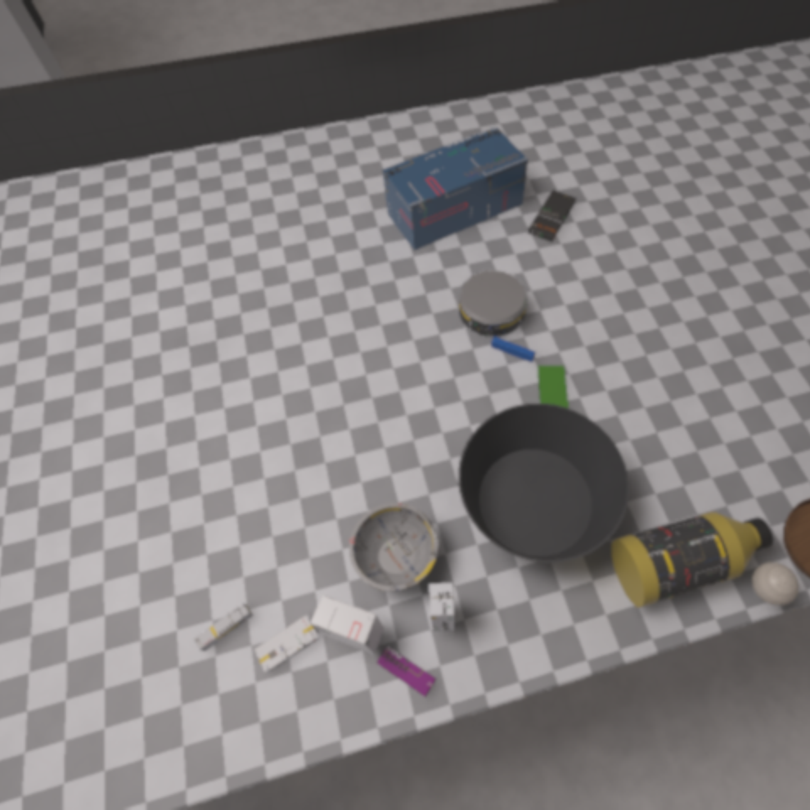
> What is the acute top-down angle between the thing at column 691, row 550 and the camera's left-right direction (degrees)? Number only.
14
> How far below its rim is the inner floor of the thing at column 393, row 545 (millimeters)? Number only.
37
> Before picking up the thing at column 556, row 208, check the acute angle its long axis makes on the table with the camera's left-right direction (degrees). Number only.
60
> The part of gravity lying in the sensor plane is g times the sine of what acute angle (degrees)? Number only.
30
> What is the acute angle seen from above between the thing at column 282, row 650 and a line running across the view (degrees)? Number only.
32
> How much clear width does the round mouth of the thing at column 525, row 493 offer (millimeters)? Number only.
161
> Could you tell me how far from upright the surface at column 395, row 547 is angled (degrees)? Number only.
88
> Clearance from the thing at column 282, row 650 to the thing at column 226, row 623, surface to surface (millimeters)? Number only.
30
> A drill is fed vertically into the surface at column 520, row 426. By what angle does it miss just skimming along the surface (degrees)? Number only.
18
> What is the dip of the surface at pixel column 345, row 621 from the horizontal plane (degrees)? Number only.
0
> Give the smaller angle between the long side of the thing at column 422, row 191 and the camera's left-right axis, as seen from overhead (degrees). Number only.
28
